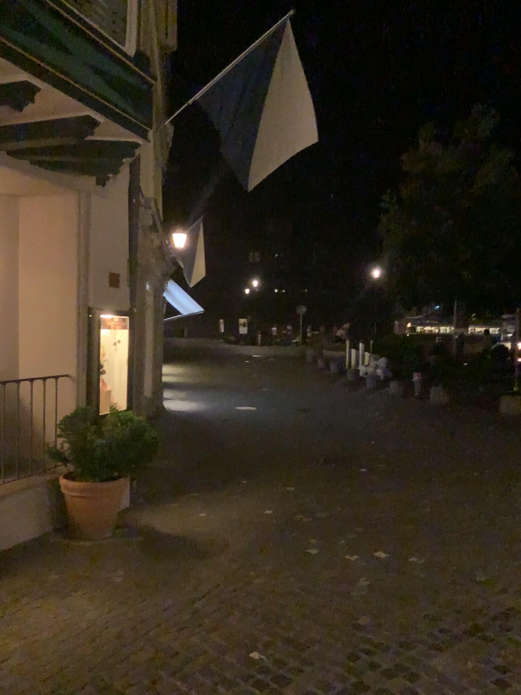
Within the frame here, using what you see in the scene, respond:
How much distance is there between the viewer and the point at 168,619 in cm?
334

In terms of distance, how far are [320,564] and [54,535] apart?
2.15 m

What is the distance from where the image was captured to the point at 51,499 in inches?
190

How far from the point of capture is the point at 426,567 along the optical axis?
422 centimetres

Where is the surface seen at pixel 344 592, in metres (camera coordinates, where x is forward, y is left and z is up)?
(3.78, -0.56, -1.65)

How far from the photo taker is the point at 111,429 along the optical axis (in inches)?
184

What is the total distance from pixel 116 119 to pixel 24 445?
8.80ft

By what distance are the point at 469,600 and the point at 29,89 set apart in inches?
164

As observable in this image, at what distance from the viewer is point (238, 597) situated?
3654 millimetres

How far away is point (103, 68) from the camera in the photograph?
3.73 m

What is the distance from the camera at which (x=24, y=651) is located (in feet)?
9.69

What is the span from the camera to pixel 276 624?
10.9 feet

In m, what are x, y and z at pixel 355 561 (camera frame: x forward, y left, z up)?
(4.30, -0.72, -1.65)

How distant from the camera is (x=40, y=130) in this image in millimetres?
3764

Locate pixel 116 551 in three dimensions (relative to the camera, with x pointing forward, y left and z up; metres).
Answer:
(4.38, 1.08, -1.60)
